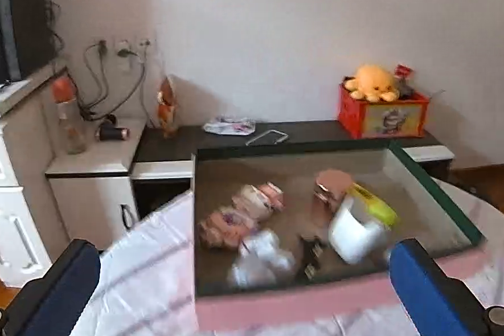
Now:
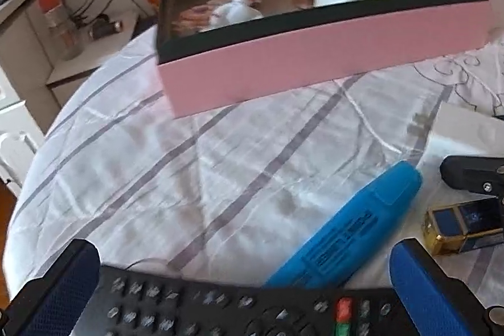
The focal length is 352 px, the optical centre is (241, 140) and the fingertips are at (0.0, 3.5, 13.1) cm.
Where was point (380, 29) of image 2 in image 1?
[384, 286]
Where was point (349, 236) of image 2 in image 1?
out of view
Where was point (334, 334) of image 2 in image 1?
out of view
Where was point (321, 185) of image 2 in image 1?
out of view
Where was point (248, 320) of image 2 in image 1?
out of view
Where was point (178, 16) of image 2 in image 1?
[207, 217]
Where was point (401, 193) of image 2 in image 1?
out of view
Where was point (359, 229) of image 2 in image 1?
out of view
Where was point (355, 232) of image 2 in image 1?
out of view
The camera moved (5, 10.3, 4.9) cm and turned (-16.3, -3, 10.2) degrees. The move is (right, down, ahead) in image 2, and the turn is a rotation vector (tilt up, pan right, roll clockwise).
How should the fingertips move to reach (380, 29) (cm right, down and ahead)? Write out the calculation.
Match in image 1: (384, 286)
Lens distortion: too large to triangulate
Depth by eye: about 23.1 cm
Right of the camera: about 10.1 cm
Down from the camera: about -8.0 cm
From the fingertips = (right, down, depth) - fingertips = (10.1, -8.0, 23.1) - (0.0, 3.5, 13.1) = (10.1, -11.5, 10.0) cm
Between the fingers? no
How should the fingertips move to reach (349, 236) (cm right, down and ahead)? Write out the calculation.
Match in image 1: out of view, so can't triangulate
Depth by eye: about 14.5 cm
Right of the camera: about 4.7 cm
Down from the camera: about 4.2 cm
From the fingertips = (right, down, depth) - fingertips = (4.7, 4.2, 14.5) - (0.0, 3.5, 13.1) = (4.7, 0.7, 1.4) cm
Between the fingers? maybe
